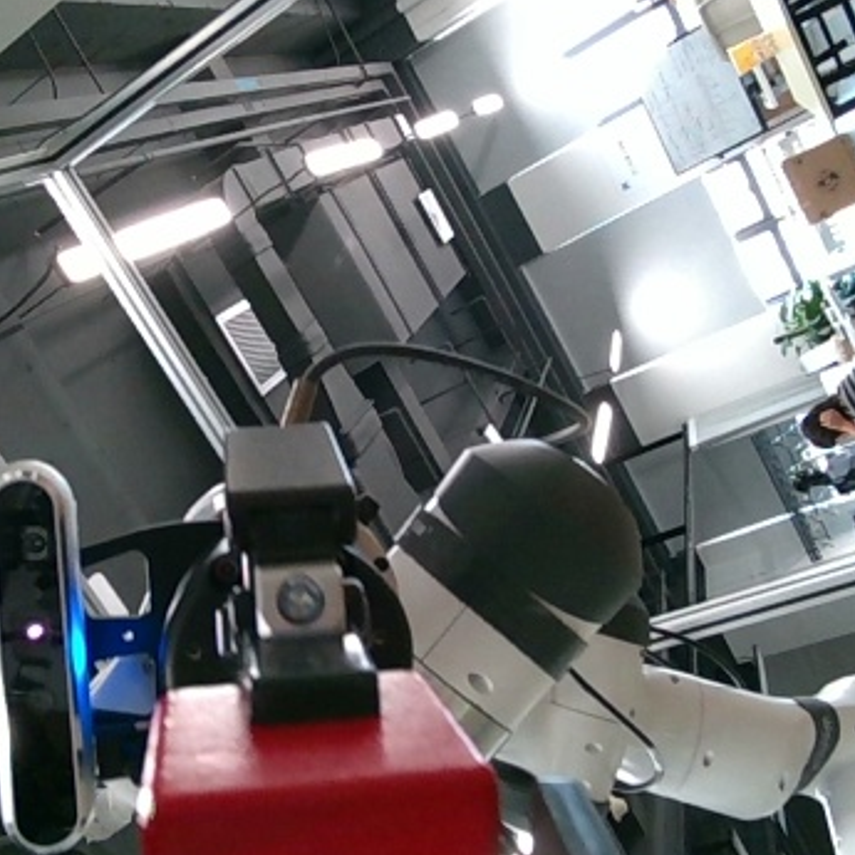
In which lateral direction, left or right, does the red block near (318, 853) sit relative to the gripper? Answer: Right.
